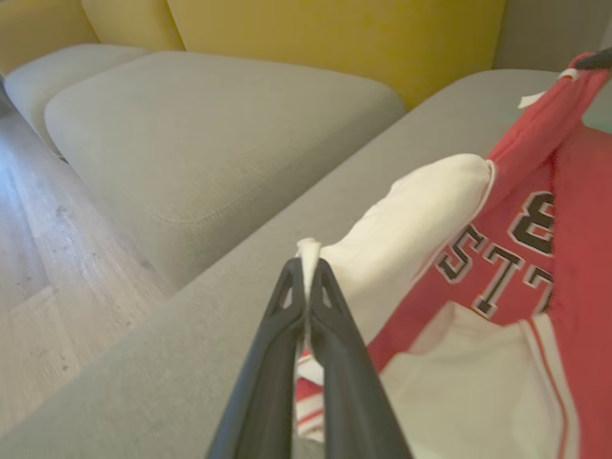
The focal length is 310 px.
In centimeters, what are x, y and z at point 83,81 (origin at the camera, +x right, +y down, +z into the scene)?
(-78.0, -52.2, 108.3)

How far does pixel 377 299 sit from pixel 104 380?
250 millimetres

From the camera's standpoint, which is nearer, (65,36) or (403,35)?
(403,35)

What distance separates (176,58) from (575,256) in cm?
121.4

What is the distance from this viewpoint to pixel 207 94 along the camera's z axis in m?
0.705

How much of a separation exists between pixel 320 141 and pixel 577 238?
0.389 meters

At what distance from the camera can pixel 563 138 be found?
29.5 centimetres

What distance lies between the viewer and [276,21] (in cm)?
85.2

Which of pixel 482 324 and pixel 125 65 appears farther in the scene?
pixel 125 65

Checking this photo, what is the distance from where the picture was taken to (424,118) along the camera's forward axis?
469 mm

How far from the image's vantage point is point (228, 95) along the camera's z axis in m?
0.679

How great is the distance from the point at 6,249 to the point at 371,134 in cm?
130.4

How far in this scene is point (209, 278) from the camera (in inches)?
12.40

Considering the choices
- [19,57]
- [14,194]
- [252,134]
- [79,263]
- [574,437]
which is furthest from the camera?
[19,57]

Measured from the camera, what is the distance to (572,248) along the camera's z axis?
0.748 feet

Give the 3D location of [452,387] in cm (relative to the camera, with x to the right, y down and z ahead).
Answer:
(8.7, 9.4, 17.8)

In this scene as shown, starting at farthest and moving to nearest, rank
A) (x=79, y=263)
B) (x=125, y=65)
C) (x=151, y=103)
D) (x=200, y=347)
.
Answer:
1. (x=125, y=65)
2. (x=79, y=263)
3. (x=151, y=103)
4. (x=200, y=347)

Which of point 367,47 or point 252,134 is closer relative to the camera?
point 252,134

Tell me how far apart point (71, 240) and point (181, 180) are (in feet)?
2.707

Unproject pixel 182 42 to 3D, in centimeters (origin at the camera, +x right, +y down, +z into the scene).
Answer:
(-52.2, -78.9, 132.2)

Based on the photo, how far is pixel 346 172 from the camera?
40.6 cm

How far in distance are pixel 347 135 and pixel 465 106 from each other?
19.1 centimetres

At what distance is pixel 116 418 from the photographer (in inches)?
8.59
